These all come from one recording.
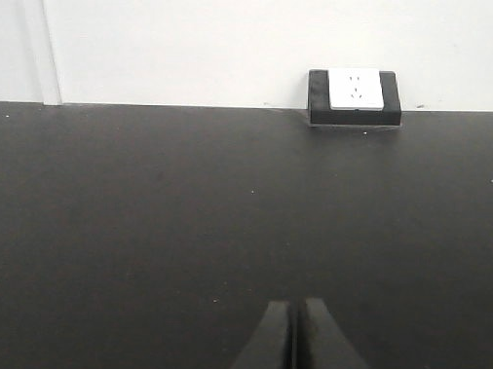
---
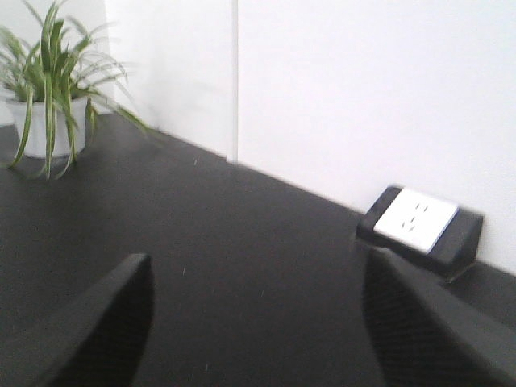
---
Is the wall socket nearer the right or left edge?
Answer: right
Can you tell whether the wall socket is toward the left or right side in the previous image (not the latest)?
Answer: right
